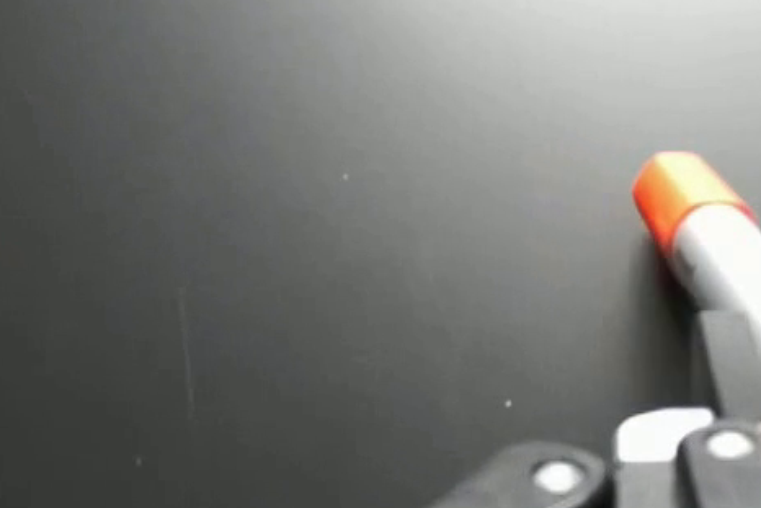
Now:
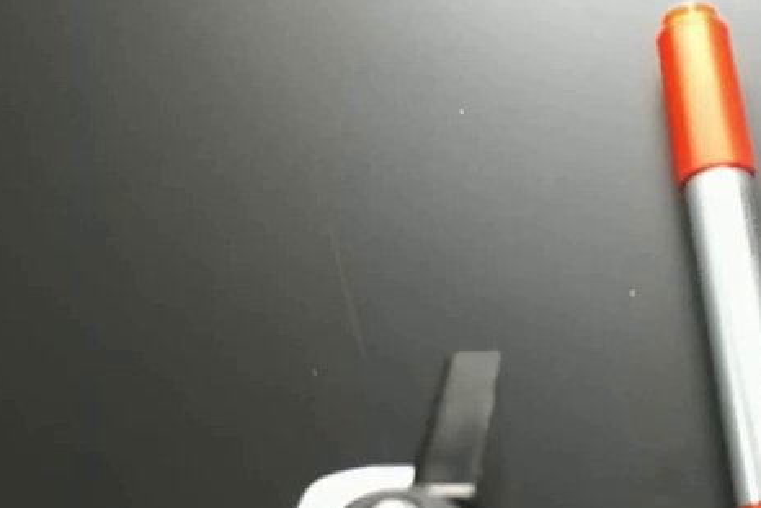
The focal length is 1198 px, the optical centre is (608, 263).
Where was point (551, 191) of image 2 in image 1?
[433, 274]
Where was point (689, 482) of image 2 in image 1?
out of view
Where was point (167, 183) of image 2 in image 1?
[10, 224]
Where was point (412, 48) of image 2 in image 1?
[302, 96]
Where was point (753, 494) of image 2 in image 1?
out of view
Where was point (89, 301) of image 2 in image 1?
out of view
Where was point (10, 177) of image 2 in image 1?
out of view
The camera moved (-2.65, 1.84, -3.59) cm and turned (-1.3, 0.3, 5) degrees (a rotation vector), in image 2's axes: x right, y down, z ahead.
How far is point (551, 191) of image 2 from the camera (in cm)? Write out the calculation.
Match in image 1: (433, 274)
Lens distortion: small
Without the rotation = (433, 274) rotated by (1.3, -0.3, -5) degrees = (427, 262)
Disparity in x = 427 - 551 = -124 px
Pixels from centre = 427 - 608 = -181 px
Depth = (focal length * move right - pixels from centre * move ahead) / disparity = (1198 * (-2.65) - (-181) * (-3.59)) / (-124) = (-3174.7 - 649.79) / (-124) = -3824.49 / (-124) = 30.8 cm
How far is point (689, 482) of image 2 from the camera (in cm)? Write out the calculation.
Match in image 1: out of view, so can't triangulate
Depth by eye ~ 27.9 cm
